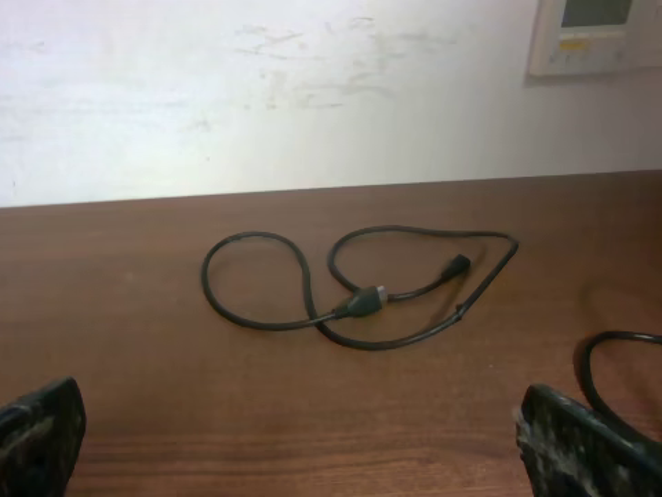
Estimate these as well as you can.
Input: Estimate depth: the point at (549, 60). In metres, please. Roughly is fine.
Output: 0.57 metres
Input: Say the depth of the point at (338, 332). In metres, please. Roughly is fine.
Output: 0.37 metres
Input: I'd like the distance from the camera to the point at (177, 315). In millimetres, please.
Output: 390 millimetres
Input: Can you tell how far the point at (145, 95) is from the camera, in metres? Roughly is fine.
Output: 0.54 metres
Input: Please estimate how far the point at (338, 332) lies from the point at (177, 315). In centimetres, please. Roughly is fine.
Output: 14 centimetres
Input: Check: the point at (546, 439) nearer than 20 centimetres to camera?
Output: yep
